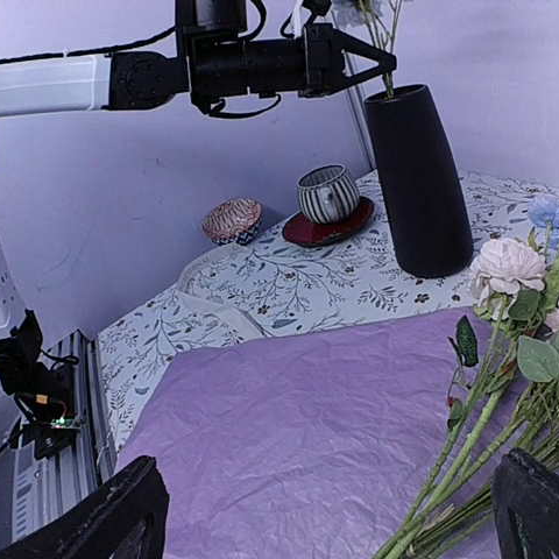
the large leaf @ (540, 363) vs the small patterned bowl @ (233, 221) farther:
small patterned bowl
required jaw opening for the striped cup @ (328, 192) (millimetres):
93
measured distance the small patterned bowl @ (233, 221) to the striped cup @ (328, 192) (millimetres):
221
